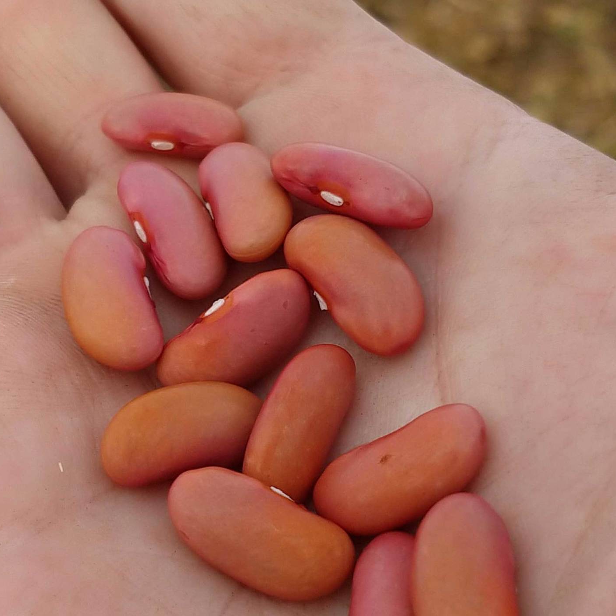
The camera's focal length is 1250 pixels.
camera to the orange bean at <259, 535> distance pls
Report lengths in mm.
Measured from the camera, the orange bean at <259, 535> is 105 millimetres away.

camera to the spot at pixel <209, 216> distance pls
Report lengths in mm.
Measured from the camera, the spot at pixel <209, 216> is 130 millimetres away.

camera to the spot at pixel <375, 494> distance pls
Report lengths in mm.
Measured from the camera, the spot at pixel <375, 494> is 109 millimetres away.

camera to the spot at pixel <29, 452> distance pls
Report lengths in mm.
Measured from the camera, the spot at pixel <29, 452> is 112 millimetres away.

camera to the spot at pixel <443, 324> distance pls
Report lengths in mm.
Measured from the camera, the spot at pixel <443, 324> is 121 millimetres away.

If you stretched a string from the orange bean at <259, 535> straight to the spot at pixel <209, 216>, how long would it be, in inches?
The actual distance between the orange bean at <259, 535> and the spot at pixel <209, 216> is close to 1.5 inches.

